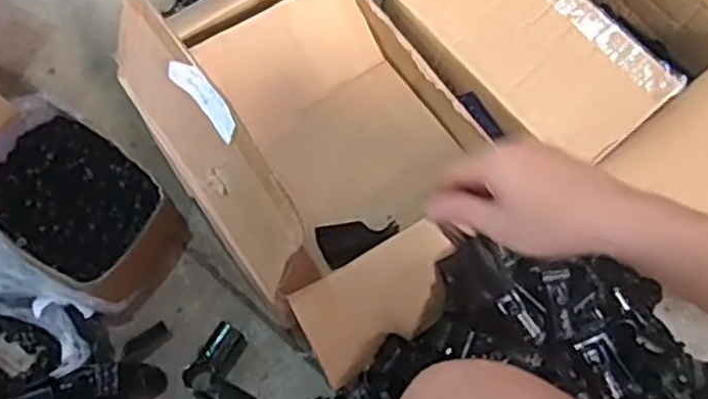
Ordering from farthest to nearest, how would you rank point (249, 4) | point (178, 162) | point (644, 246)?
point (249, 4) → point (178, 162) → point (644, 246)

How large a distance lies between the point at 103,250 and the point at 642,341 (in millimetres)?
590

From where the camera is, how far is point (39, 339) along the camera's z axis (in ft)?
2.646

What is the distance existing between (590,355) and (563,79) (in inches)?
11.23

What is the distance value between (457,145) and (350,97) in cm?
13.5

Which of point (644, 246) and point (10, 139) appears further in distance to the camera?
point (10, 139)

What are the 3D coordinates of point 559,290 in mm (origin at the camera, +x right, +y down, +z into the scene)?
(207, 92, 763)

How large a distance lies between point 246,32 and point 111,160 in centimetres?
21.1

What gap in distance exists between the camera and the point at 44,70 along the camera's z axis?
932 mm

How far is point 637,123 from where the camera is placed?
76.0 centimetres

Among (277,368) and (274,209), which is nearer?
(274,209)

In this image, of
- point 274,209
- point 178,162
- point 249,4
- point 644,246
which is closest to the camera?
point 644,246

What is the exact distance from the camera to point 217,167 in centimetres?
70.0

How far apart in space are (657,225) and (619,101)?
34.1cm

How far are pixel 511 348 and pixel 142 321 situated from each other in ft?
1.320

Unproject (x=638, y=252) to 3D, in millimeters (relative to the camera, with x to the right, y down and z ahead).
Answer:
(174, 32, 463)

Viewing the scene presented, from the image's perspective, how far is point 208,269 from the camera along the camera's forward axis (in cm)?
85.3

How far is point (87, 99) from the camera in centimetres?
92.3

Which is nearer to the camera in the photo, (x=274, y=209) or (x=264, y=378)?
(x=274, y=209)

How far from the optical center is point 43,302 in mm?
771

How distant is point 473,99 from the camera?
0.831 meters

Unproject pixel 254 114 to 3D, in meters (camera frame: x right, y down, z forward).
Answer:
(-0.108, -0.093, 0.802)

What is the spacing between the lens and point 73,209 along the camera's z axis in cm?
82.5
